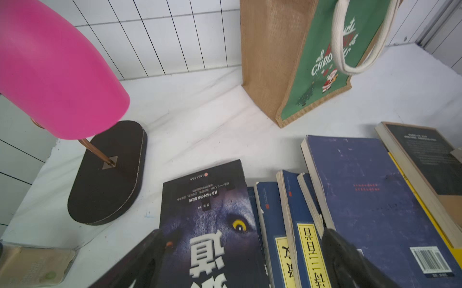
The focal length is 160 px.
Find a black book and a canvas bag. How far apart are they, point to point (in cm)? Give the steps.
Black book: pixel (207, 214), depth ≈ 24.2 cm
Canvas bag: pixel (300, 63), depth ≈ 26.5 cm
Offset in the image plane ≈ 26.6 cm
Depth offset = 26.5 - 24.2 = 2.3 cm
Total distance = √(offset in the image plane² + depth offset²) = √(26.6² + 2.3²) = 26.7 cm
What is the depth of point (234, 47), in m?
0.52
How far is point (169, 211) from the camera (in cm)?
25.5
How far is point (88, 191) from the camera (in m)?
0.29
